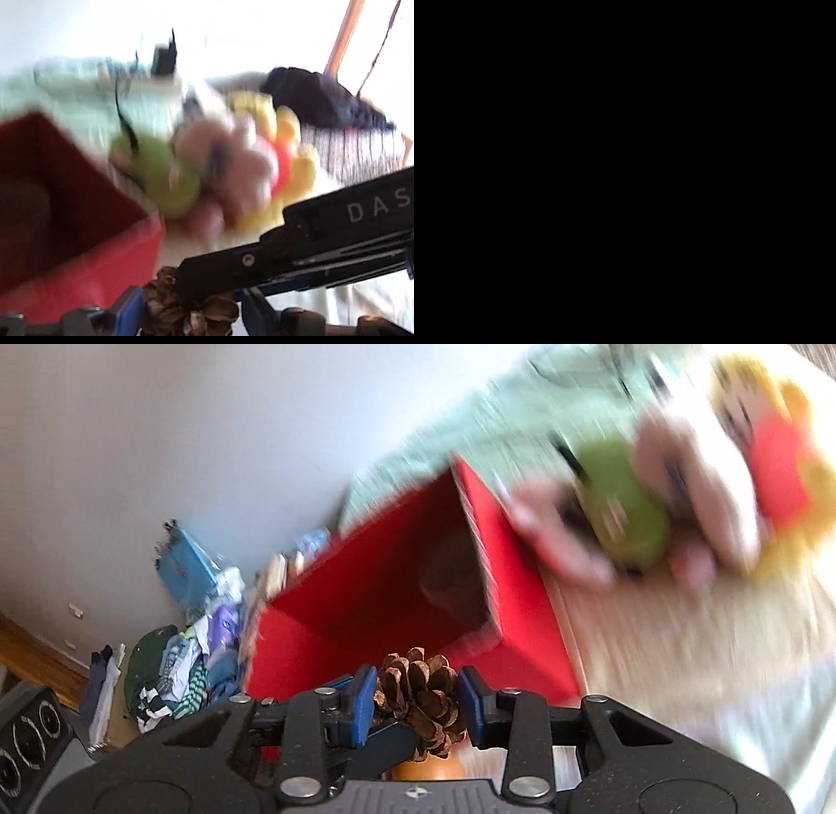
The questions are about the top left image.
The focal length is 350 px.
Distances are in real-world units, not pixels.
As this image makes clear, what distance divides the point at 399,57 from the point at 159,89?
1.96 m

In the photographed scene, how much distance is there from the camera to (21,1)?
55.7cm

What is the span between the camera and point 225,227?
41.8cm

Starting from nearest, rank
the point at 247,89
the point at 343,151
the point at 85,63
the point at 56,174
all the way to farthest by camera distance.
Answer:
the point at 56,174 < the point at 85,63 < the point at 343,151 < the point at 247,89

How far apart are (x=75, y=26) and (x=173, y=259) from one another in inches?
22.01

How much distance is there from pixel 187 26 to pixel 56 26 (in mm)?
354

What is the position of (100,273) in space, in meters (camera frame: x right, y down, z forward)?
(-0.066, 0.064, 0.204)

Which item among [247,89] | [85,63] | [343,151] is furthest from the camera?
[247,89]

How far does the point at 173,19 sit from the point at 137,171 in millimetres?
606

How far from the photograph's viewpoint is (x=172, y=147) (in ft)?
1.25

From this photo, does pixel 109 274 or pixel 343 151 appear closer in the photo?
pixel 109 274

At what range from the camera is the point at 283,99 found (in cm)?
104.2

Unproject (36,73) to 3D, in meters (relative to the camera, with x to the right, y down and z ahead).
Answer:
(-0.347, -0.204, 0.651)

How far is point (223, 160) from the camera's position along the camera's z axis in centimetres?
35.7

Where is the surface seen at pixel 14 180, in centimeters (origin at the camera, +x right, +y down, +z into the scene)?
(-20.0, 0.9, 33.1)

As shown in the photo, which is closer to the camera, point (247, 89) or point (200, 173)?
point (200, 173)

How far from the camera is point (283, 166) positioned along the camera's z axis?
407 millimetres

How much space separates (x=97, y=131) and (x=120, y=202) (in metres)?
0.32

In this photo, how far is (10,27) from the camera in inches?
22.48

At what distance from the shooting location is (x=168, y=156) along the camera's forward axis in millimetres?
380

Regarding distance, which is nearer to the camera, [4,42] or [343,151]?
[4,42]

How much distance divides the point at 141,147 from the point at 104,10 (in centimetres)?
48.0

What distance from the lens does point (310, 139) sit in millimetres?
999
